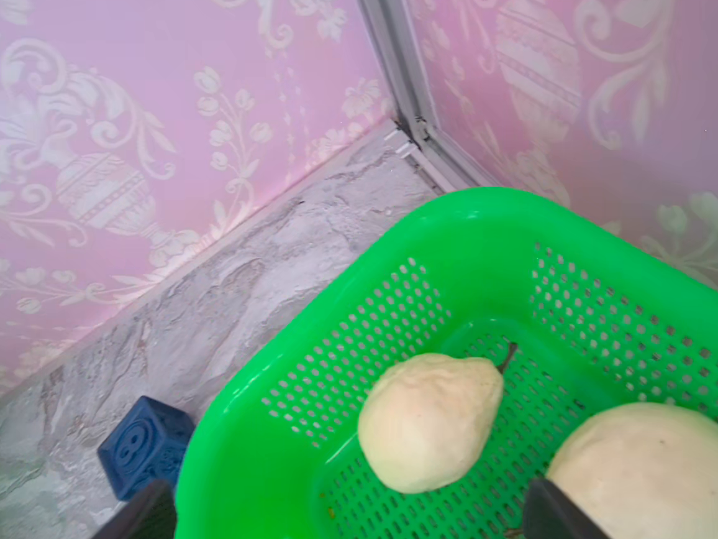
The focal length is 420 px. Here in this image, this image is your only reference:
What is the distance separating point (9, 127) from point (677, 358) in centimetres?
49.8

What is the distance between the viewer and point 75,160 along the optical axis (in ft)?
1.276

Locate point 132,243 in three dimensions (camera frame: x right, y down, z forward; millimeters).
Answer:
(-259, -28, 469)

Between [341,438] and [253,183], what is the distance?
301mm

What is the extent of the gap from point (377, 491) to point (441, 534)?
0.154ft

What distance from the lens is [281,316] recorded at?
0.397 meters

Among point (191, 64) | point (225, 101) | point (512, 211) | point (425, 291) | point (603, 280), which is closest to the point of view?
point (603, 280)

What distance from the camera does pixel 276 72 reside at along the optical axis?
420 millimetres

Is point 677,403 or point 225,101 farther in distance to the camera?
point 225,101

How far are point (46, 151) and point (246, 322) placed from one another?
0.769 feet

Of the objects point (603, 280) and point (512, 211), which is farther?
point (512, 211)

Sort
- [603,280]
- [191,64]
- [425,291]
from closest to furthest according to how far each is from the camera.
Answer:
[603,280], [425,291], [191,64]

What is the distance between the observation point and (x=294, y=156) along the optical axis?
490mm

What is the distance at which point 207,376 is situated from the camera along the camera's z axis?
1.291 ft

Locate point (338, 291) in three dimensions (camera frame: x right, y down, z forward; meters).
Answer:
(-0.013, 0.012, 0.258)

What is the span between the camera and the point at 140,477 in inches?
12.12

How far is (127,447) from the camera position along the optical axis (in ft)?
1.054

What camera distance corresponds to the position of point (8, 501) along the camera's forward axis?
0.412 metres

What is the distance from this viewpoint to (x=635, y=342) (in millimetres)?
217

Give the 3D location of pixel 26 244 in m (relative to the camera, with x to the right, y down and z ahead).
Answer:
(-0.343, -0.024, 0.418)

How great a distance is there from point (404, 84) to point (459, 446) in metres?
0.364

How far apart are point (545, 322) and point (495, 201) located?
0.087m

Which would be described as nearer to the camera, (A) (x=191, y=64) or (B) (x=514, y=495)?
(B) (x=514, y=495)
